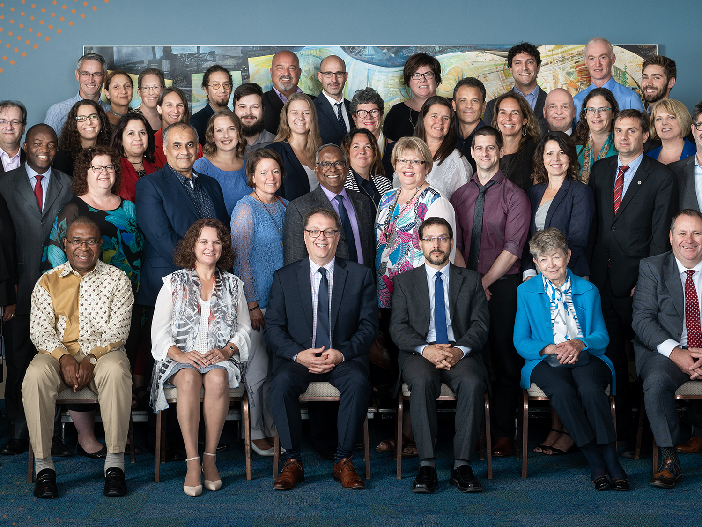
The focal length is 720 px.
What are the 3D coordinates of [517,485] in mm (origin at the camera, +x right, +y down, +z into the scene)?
(829, 1104, 3615)

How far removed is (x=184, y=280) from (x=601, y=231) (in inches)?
93.8

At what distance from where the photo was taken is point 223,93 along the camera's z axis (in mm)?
4971

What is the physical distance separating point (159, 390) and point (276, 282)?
2.68 feet

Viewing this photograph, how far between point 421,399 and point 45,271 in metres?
2.19

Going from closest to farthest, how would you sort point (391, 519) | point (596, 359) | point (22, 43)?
point (391, 519) < point (596, 359) < point (22, 43)

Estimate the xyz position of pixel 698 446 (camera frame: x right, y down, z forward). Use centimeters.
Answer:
(198, 104, 413)

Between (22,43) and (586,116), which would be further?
(22,43)

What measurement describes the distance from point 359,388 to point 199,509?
0.95m

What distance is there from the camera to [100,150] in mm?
4048

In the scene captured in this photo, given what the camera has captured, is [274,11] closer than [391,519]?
No

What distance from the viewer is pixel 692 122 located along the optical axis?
13.9ft

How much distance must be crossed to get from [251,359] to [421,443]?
103 cm

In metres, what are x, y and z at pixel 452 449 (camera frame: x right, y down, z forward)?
(0.59, 1.08, 4.19)

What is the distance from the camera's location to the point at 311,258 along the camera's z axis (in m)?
3.86

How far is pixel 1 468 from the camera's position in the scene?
3.83m

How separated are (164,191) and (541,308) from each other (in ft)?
7.05

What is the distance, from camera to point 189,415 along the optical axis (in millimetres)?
3570

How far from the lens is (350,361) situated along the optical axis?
3772 millimetres

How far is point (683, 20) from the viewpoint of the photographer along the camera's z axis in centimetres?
567

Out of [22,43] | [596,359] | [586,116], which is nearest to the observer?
[596,359]

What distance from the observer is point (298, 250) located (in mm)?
3993

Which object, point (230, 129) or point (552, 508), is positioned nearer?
point (552, 508)
